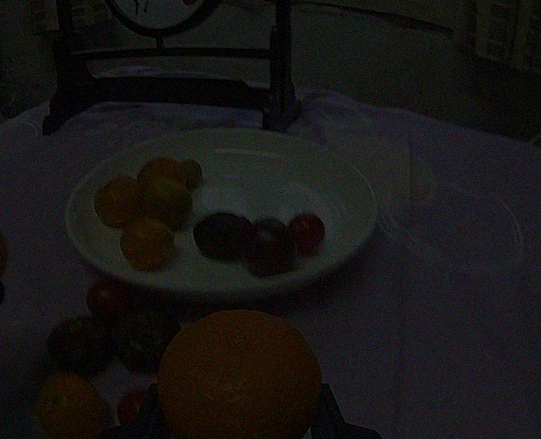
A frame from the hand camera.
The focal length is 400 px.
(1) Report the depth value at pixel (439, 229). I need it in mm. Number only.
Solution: 337
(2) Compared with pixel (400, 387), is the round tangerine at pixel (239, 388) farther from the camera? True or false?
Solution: False.
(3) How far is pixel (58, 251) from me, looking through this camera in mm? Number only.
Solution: 305
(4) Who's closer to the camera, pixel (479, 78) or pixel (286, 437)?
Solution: pixel (286, 437)
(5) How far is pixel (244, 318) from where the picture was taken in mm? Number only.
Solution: 107
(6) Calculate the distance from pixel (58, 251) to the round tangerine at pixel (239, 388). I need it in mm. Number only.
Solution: 277
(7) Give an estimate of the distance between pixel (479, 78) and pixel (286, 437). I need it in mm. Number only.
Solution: 1099
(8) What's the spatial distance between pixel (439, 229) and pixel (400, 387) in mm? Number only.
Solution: 169
